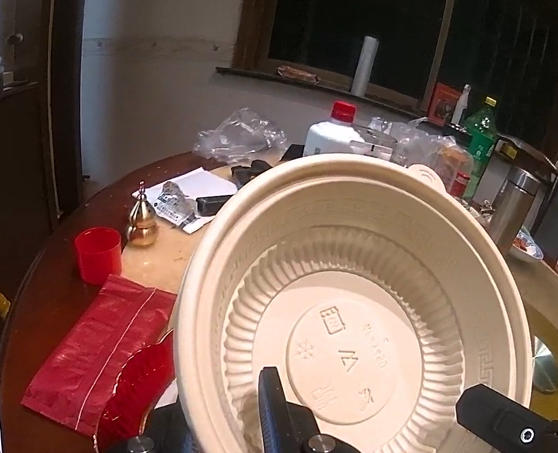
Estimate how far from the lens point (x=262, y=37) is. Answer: Around 4.8 ft.
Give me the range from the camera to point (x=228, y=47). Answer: Roughly 4.6 ft from the viewpoint.
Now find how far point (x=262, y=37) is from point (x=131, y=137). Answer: ~2.6 ft
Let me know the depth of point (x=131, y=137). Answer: I'd estimate 5.3 ft.
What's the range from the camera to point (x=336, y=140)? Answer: I'd say 1.3 ft.
